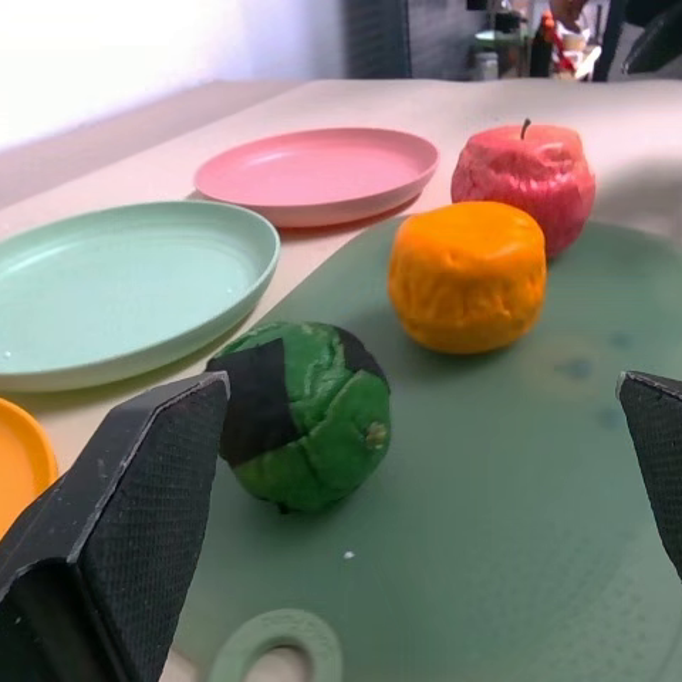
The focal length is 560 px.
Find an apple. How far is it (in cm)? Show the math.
Pixel: (524, 182)
Edge pixels: (468, 139), (591, 210)
Size in pixels = sqrt((591 - 468)**2 + (210 - 139)**2) = 142 px
Real size ~ 7.5 cm
Depth = focal length * real size / size in pixels = 560 * 7.5 / 142 = 29.6 cm
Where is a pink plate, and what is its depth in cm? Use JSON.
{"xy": [316, 171], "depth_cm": 47.9}
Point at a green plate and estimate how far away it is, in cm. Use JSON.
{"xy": [88, 293], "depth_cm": 32.6}
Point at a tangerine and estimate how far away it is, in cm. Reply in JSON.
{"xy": [466, 274], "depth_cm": 21.4}
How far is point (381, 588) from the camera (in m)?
0.163
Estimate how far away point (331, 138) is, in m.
0.525
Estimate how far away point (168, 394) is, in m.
0.081
